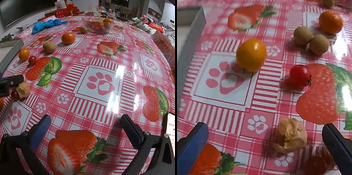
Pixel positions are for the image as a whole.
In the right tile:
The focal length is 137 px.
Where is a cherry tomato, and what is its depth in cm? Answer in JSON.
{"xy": [299, 75], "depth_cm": 13.2}
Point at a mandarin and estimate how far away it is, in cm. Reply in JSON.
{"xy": [330, 22], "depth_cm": 16.7}
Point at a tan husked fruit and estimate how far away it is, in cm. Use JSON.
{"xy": [290, 138], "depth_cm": 10.3}
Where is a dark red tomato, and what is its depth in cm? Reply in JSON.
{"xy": [315, 165], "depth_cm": 10.7}
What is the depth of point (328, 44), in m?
0.154
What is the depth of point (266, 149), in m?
0.118
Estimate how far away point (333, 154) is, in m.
0.084
